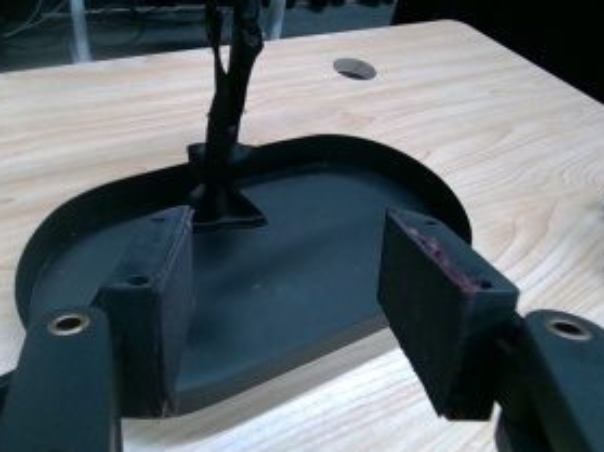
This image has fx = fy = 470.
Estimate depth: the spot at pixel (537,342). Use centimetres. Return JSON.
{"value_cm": 6.9}
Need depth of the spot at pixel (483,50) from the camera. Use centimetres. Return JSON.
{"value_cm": 63.7}
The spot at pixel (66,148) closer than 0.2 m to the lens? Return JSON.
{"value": false}
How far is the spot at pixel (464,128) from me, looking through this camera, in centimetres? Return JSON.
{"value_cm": 49.1}
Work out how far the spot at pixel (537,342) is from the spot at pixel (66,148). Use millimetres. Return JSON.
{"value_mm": 370}
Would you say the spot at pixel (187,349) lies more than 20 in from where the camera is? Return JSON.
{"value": false}
